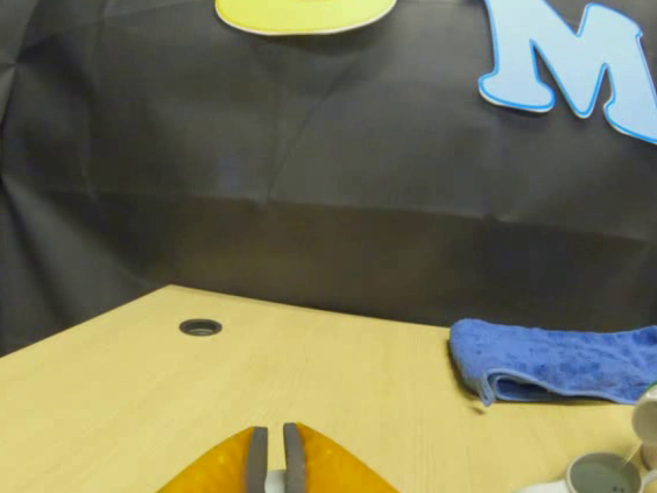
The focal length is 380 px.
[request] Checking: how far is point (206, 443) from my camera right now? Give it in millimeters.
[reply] 252
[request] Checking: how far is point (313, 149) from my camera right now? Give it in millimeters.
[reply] 582
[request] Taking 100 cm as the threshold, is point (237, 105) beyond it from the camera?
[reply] nope
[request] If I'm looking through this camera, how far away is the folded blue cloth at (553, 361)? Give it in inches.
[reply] 15.2
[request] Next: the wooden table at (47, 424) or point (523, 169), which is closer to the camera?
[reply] wooden table at (47, 424)
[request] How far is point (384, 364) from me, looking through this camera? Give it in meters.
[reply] 0.463
